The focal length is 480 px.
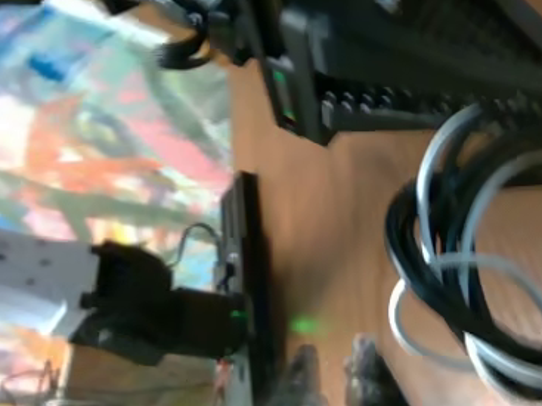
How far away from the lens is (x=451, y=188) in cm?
13.9

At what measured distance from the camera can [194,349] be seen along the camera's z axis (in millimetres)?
428

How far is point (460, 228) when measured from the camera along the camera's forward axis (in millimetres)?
136

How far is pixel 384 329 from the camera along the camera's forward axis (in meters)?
0.32

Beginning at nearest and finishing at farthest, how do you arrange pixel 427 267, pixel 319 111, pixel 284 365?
pixel 427 267 < pixel 319 111 < pixel 284 365

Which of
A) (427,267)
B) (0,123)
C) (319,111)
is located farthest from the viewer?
(0,123)

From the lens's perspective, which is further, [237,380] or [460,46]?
[237,380]

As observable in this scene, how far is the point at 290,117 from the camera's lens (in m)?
0.18

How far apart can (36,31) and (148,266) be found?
0.62m

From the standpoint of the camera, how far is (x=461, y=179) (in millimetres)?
139

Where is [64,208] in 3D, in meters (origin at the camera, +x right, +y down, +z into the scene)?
(-0.474, 0.015, 1.167)

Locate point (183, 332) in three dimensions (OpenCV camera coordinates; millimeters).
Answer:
(-75, 113, 425)

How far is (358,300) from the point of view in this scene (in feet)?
1.16

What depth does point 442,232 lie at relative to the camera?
137mm

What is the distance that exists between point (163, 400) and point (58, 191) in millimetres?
841

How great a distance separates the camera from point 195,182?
1128 mm

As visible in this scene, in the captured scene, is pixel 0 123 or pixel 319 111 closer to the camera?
pixel 319 111

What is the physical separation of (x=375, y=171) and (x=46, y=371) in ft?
4.91

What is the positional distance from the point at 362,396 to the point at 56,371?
165.4 cm

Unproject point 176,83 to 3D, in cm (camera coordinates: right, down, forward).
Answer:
(-17.6, -22.6, 94.1)

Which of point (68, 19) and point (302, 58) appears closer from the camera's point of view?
point (302, 58)

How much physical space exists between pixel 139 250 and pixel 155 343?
8.0 centimetres

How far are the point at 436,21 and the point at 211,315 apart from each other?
358mm
